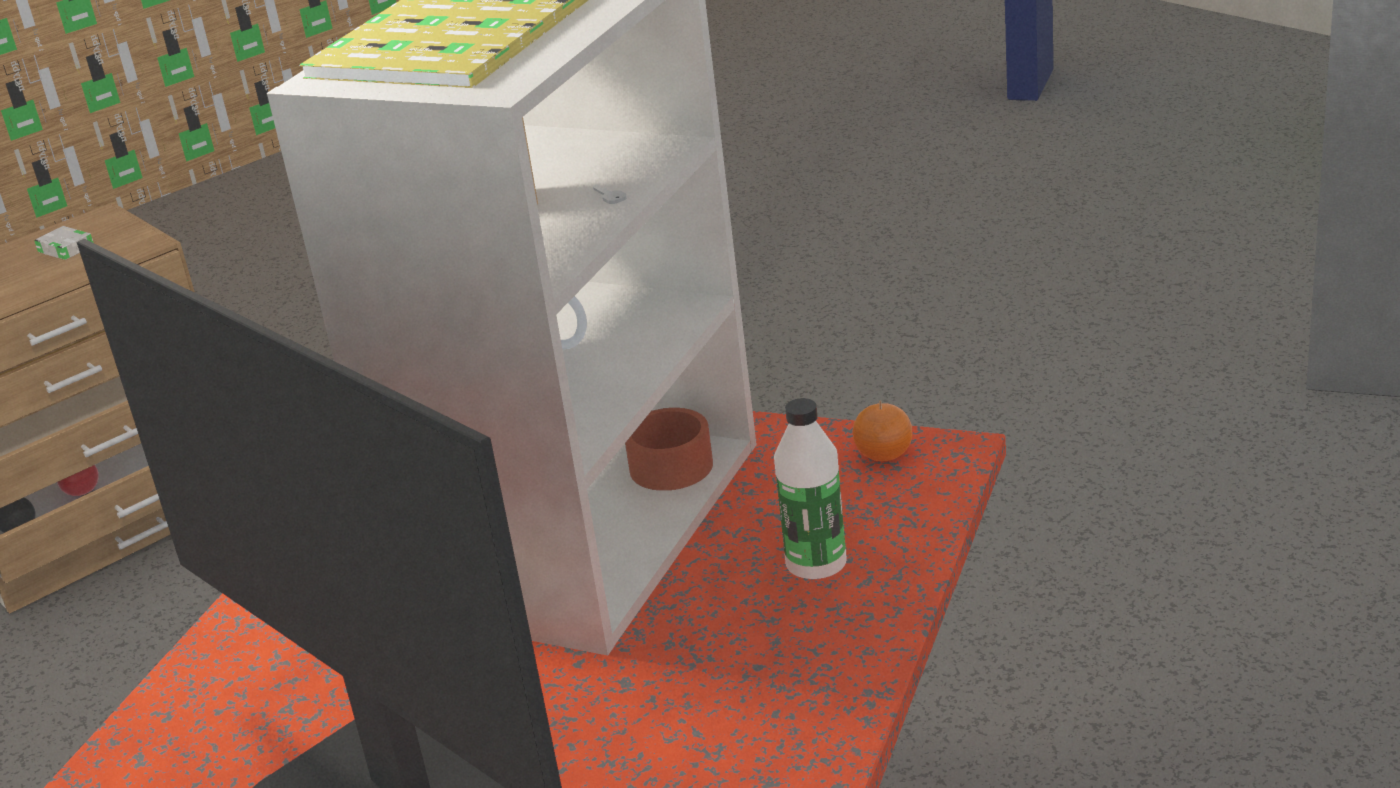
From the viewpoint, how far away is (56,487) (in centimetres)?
338.4

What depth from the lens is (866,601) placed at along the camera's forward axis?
5.677 feet

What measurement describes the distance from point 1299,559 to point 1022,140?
6.023 feet

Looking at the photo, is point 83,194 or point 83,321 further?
point 83,194

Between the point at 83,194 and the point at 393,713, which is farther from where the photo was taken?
the point at 83,194

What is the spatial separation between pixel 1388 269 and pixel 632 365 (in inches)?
76.23

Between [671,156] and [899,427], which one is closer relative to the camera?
[671,156]

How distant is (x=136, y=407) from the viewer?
1.559 m

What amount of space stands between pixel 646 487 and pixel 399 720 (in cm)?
49.1

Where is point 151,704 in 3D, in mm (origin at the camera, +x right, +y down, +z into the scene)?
(-528, 299, 1719)

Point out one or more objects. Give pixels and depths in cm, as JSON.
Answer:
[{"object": "key", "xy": [610, 195], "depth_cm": 169.0}]

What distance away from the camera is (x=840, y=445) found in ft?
6.478

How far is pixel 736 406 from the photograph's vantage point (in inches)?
77.15

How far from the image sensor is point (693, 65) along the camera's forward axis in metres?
1.760

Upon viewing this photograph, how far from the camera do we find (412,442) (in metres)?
1.207

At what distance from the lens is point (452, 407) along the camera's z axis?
161.8 centimetres

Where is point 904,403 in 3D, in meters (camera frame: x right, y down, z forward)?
(0.401, 0.019, 3.506)

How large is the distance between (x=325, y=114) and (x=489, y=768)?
56.1 cm
